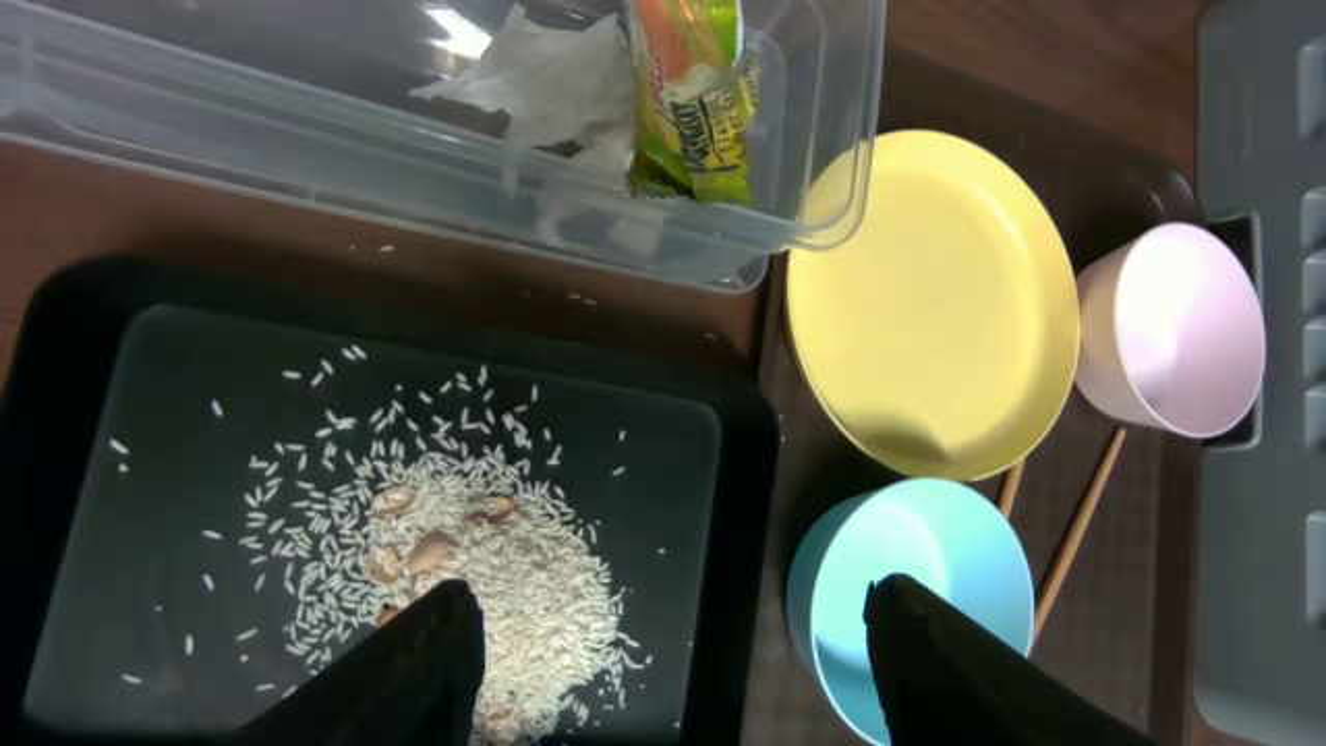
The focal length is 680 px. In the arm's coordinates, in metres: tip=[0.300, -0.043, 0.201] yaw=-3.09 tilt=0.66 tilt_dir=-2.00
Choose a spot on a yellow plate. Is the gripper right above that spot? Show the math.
Yellow plate: pixel (933, 307)
Where the gripper would land: (504, 506)
Error right in the picture ≈ 0.225 m
Error up in the picture ≈ 0.103 m
Picture right, in the arm's axes = (cos(yaw), sin(yaw)) = (cos(-3.09), sin(-3.09)) = (-0.999, -0.052)
Picture up, in the arm's axes = (-sin(yaw), cos(yaw)) = (0.052, -0.999)
Move = error right × picture right + error up × picture up = 0.225 × (-0.999, -0.052) + 0.103 × (0.052, -0.999) = (-0.219, -0.115) m
New position = tip + move = (0.300, -0.043) + (-0.219, -0.115) = (0.081, -0.158) m
Length of the move = √((-0.219)² + (-0.115)²) = 0.247 m
Lined up (within 0.02 m)? 0.247 ≥ 0.02, so no
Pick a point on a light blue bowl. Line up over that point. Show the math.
Light blue bowl: pixel (923, 529)
Where the gripper would land: (504, 506)
Error right in the picture ≈ 0.202 m
Error up in the picture ≈ -0.014 m
Picture right, in the arm's axes = (cos(yaw), sin(yaw)) = (cos(-3.09), sin(-3.09)) = (-0.999, -0.052)
Picture up, in the arm's axes = (-sin(yaw), cos(yaw)) = (0.052, -0.999)
Move = error right × picture right + error up × picture up = 0.202 × (-0.999, -0.052) + (-0.014) × (0.052, -0.999) = (-0.203, 0.003) m
New position = tip + move = (0.300, -0.043) + (-0.203, 0.003) = (0.097, -0.040) m
Length of the move = √((-0.203)² + 0.003²) = 0.203 m
Lined up before moving (within 0.02 m)? 0.203 ≥ 0.02, so no
